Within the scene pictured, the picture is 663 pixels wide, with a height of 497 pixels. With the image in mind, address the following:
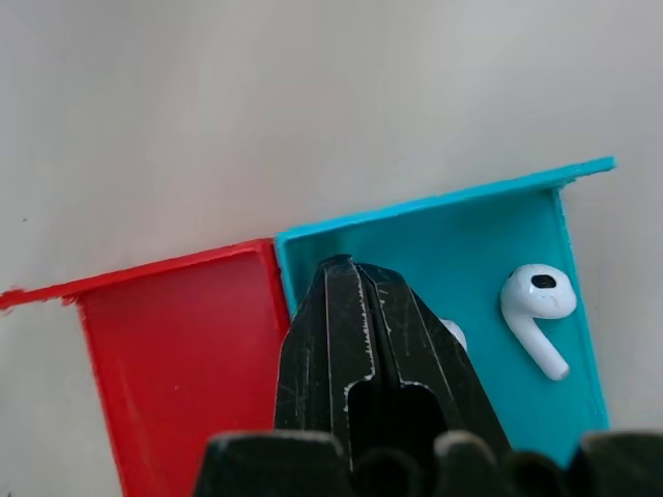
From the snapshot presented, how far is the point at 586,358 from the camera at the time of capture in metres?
0.113

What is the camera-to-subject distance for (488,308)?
11.5 cm

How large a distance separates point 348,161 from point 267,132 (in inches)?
1.01

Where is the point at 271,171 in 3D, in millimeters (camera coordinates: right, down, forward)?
(-16, -23, 121)

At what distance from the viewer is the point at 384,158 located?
11.9 centimetres

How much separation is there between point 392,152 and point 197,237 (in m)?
0.062

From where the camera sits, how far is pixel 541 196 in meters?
0.113

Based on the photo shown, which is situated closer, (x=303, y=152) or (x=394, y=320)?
(x=394, y=320)

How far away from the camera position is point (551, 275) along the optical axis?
105mm

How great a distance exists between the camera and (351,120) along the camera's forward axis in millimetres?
119

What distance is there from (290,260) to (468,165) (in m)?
0.060

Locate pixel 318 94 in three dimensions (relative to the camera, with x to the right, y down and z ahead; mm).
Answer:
(-3, -45, 120)

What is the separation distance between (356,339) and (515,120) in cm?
8.7

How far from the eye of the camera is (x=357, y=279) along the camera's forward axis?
0.078m

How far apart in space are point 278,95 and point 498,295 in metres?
0.086

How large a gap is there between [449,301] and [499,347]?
0.063 feet

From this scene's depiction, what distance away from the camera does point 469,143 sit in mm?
116

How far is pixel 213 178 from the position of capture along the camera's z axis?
12.2 cm

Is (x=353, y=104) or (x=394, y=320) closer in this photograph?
(x=394, y=320)

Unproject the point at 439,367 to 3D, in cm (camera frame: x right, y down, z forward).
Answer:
(1.7, 1.8, 6.1)
